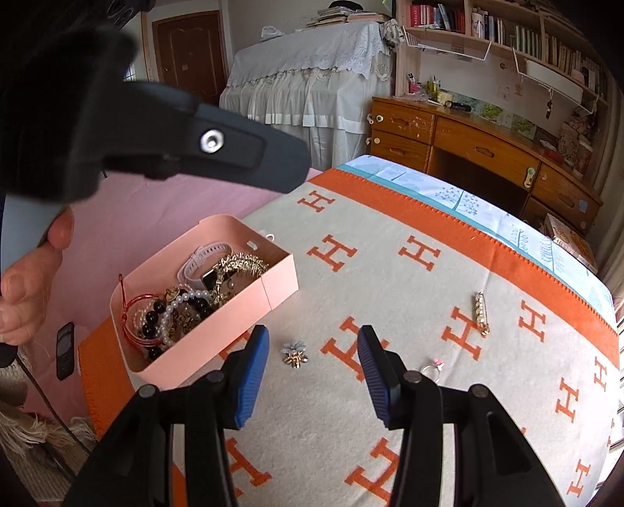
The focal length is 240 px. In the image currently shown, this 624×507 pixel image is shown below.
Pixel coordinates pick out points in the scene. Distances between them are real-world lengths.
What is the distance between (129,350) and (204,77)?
3371 millimetres

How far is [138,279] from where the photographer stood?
22.1cm

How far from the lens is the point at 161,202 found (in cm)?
69.2

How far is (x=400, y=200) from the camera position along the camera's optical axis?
0.350m

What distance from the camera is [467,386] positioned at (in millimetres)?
157

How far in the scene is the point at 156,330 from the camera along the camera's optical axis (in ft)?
0.668

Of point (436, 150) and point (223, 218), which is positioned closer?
point (223, 218)

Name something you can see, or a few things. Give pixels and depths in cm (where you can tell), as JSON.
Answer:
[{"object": "open box", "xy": [234, 308], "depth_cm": 18.6}, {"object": "white watch", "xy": [202, 259], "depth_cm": 27.3}, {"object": "ring", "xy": [431, 370]}, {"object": "gold hair comb", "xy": [243, 263], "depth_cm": 24.6}, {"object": "gold bar pin", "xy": [480, 314], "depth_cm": 20.0}, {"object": "blanket", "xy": [413, 299], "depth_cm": 22.6}]

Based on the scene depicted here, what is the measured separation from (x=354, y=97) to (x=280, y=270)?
48.32 inches

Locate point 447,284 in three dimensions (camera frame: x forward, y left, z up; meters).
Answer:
(0.235, -0.149, -0.017)

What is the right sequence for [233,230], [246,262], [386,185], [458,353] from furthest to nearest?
[386,185] > [233,230] > [246,262] > [458,353]

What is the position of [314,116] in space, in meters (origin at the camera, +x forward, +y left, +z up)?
(1.142, -0.009, 0.850)

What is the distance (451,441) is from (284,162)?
214mm

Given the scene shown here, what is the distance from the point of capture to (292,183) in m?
0.074

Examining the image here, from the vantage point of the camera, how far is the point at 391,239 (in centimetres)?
28.8

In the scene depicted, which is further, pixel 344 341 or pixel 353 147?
pixel 353 147

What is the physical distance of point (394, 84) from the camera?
1.016 meters

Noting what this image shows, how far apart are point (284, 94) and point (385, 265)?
1443mm
